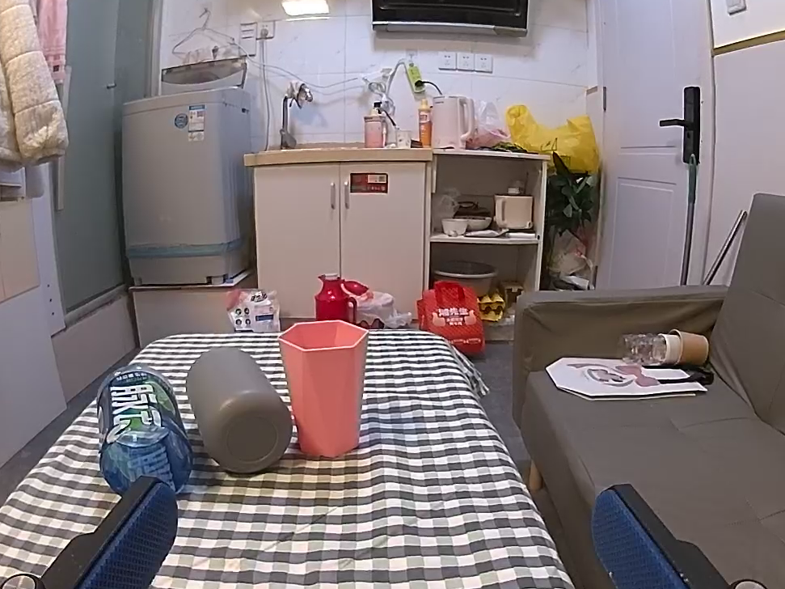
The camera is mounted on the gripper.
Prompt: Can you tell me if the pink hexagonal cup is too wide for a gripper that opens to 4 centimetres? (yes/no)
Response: yes

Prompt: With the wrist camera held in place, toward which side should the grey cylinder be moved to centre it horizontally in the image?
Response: right

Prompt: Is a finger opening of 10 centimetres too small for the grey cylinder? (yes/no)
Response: no

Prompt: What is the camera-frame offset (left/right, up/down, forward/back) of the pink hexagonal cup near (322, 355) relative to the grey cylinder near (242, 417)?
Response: 5.8 centimetres to the right, 4.5 centimetres up, 1.0 centimetres forward

